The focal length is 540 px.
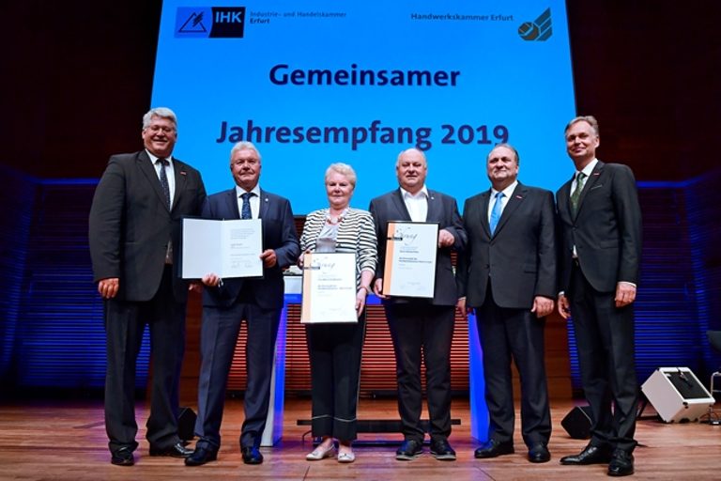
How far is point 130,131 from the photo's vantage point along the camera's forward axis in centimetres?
582

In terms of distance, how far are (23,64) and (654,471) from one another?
21.0 feet

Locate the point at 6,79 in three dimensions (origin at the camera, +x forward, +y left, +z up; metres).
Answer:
(5.44, 3.55, 1.61)

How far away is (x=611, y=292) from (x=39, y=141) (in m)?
5.86

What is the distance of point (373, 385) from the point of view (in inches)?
223

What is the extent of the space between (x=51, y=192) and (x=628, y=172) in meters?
5.79

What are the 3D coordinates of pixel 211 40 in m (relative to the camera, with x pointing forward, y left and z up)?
(4.53, 1.24, 1.67)

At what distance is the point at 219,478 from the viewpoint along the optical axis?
2.21 metres

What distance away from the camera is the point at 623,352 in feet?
8.13

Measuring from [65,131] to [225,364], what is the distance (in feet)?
14.8

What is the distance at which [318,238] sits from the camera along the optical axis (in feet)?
8.86

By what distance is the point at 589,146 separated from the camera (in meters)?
2.69

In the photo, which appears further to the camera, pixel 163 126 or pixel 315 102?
pixel 315 102

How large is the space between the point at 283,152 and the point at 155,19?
9.32 ft

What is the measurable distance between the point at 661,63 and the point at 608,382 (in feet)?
15.4

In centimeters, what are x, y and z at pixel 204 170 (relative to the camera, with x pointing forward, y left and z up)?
(425, 123, 55)

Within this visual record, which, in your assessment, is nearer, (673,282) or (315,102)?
(315,102)

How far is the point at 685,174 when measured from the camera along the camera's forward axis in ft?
19.7

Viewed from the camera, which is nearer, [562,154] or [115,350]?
[115,350]

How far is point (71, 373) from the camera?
5742 millimetres

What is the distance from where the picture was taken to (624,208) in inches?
99.1

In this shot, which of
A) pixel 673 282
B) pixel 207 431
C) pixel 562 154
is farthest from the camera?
pixel 673 282

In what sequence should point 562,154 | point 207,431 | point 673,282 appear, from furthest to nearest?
point 673,282
point 562,154
point 207,431
